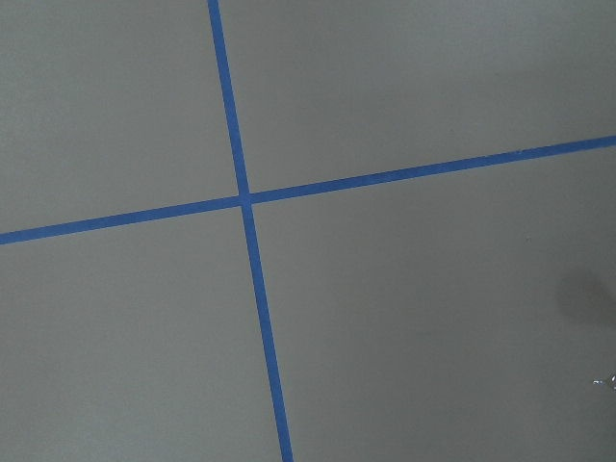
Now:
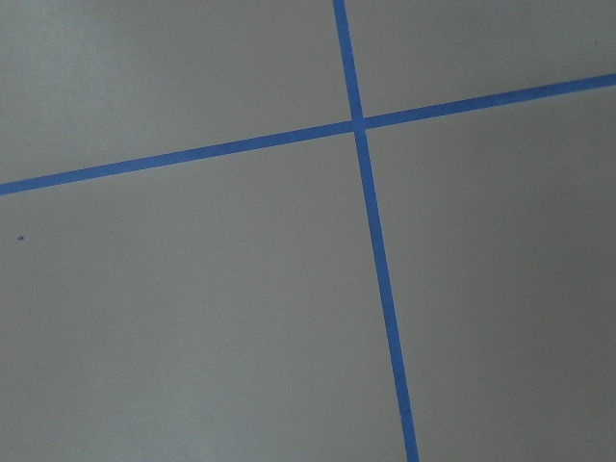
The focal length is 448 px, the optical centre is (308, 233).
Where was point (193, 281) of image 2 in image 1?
[85, 347]
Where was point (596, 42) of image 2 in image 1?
[452, 132]
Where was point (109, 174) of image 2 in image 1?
[0, 243]
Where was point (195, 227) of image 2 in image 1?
[87, 295]
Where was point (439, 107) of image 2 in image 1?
[317, 185]
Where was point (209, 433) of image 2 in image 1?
out of view
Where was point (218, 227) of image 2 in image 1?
[109, 295]
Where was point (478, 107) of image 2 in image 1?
[352, 186]
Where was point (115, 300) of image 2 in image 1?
[5, 368]
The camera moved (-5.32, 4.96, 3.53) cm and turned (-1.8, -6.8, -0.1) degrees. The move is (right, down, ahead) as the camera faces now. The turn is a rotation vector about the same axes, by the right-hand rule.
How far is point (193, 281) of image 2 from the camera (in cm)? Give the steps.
Match in image 1: (85, 347)
Lens distortion: small
With the camera's turn undone = (85, 347) rotated by (1.8, 6.8, 0.1) degrees = (149, 327)
Parallax in y = 327 - 281 = 46 px
Pixels from centre = 327 - 233 = 94 px
Depth = (focal length * move down - pixels from centre * move ahead) / parallax = (448 * 4.96 - 94 * 3.53) / 46 = (2222.08 - 331.82) / 46 = 1890.26 / 46 = 41.1 cm
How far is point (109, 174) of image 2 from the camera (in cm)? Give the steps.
Match in image 1: (0, 243)
Lens distortion: small
With the camera's turn undone = (0, 243) rotated by (1.8, 6.8, 0.1) degrees = (73, 228)
Parallax in y = 228 - 174 = 54 px
Pixels from centre = 228 - 233 = -5 px
Depth = (focal length * move down - pixels from centre * move ahead) / parallax = (448 * 4.96 - (-5) * 3.53) / 54 = (2222.08 - (-17.65)) / 54 = 2239.73 / 54 = 41.5 cm
